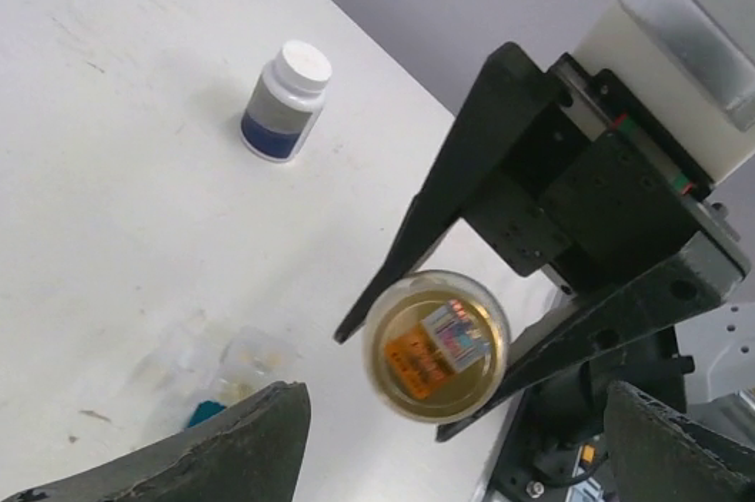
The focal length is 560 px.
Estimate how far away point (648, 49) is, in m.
0.152
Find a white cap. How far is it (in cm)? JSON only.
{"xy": [301, 66], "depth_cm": 40.0}
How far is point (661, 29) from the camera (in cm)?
11.4
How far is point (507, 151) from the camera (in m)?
0.172
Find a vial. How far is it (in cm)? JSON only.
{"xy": [289, 97], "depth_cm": 40.9}
